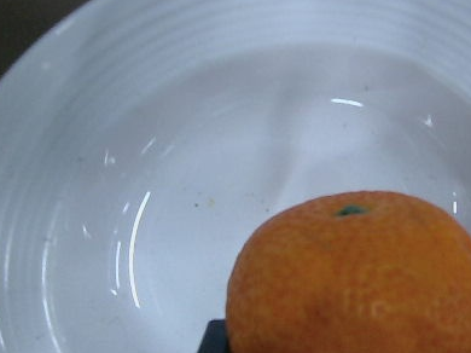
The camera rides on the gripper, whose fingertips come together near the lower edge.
<question>Does the direction the gripper faces take it within 50 mm of the plate at pixel (248,80)? Answer yes or no.</question>
<answer>no</answer>
<question>Is the orange at pixel (361,330) at a distance of less than 80 mm from the tips of the gripper fingers? Answer yes or no.</question>
<answer>yes</answer>
